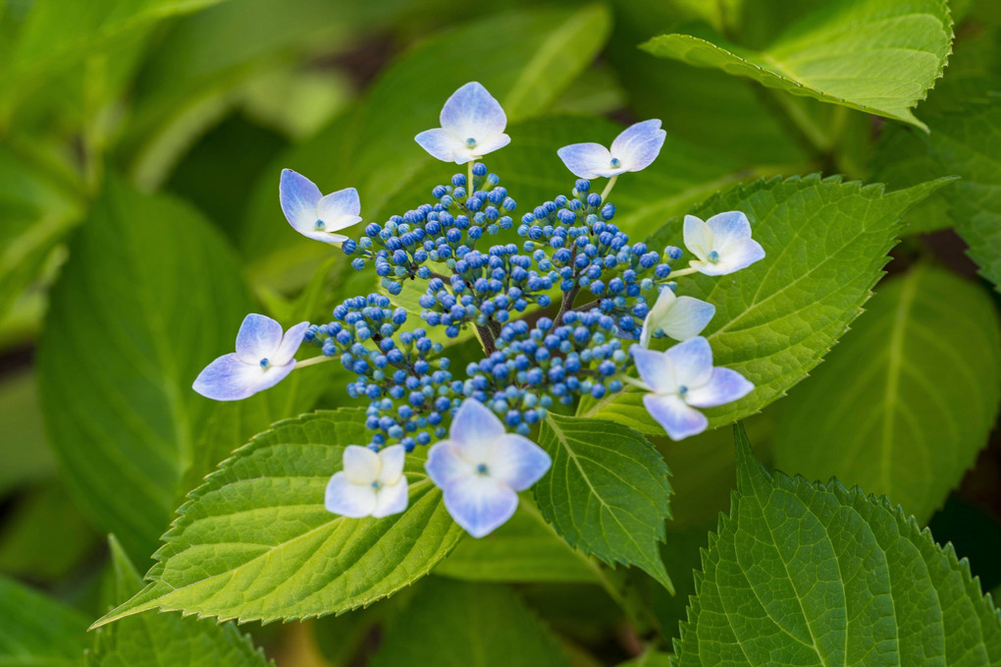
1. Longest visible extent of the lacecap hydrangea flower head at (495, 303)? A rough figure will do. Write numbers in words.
one hundred twenty-six millimetres
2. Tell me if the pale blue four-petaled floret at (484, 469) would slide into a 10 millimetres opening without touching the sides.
no
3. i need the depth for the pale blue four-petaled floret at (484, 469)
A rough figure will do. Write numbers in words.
two hundred forty-eight millimetres
